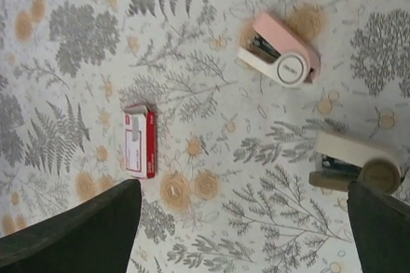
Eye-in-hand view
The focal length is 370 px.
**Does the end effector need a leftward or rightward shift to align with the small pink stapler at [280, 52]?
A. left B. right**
B. right

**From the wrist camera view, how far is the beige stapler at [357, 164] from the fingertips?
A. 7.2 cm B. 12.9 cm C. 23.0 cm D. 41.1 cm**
B. 12.9 cm

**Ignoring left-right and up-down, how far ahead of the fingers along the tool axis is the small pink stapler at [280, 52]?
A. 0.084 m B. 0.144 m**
B. 0.144 m

